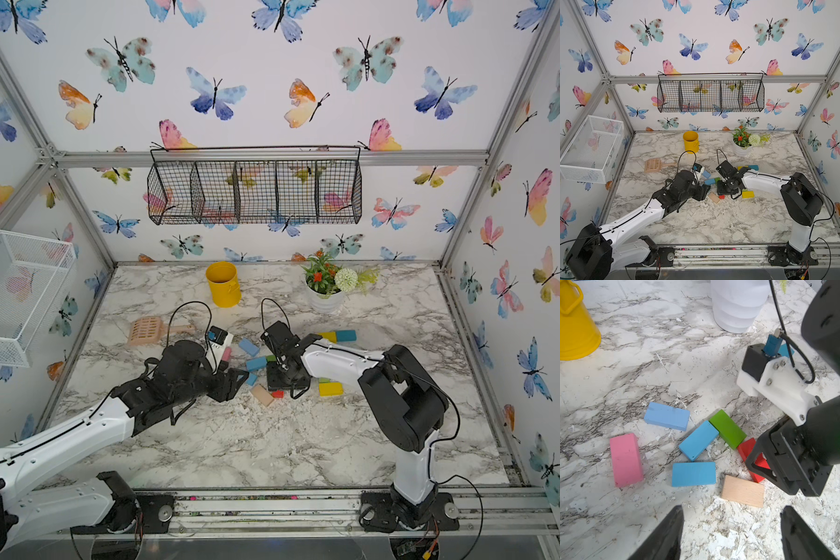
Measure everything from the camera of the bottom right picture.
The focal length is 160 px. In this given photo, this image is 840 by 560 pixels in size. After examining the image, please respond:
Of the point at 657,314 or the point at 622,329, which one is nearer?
the point at 622,329

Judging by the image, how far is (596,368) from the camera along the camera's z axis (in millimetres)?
295

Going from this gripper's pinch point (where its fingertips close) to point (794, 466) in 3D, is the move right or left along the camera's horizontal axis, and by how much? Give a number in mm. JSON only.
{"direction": "right", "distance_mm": 63}

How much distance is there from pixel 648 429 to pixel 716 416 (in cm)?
10.4

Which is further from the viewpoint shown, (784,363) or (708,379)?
(708,379)

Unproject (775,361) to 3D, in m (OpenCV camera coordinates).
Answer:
(0.073, -0.053, 0.141)

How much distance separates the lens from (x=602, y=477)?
22.8cm

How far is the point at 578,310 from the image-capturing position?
10.32 inches

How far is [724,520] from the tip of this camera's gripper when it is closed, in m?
0.140

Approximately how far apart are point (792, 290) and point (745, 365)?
20.94 inches

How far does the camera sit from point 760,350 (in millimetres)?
150

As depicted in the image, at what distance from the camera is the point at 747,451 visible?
0.759 ft

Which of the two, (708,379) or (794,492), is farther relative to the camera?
(708,379)

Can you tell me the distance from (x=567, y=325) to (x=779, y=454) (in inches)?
12.64

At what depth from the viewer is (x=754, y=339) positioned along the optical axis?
358 mm

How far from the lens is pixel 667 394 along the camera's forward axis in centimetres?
28.3

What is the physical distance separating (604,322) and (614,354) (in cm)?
7.5

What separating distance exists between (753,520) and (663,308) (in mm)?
423

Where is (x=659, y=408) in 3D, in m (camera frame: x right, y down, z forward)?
(-0.058, -0.015, 0.253)

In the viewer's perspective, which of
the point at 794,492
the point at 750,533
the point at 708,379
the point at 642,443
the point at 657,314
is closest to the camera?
the point at 794,492

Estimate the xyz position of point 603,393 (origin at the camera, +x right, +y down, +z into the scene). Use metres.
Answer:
(-0.143, -0.038, 0.277)

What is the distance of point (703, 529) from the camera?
0.205 metres

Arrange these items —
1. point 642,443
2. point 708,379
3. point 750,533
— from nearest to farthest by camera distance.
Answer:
point 750,533, point 642,443, point 708,379

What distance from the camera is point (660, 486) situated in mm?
225

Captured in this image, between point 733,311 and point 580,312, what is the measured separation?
9.67 inches

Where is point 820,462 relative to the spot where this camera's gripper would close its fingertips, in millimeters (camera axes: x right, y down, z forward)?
(89, -16, 29)

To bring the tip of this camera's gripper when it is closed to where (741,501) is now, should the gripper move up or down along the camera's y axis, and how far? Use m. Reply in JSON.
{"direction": "down", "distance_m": 0.053}
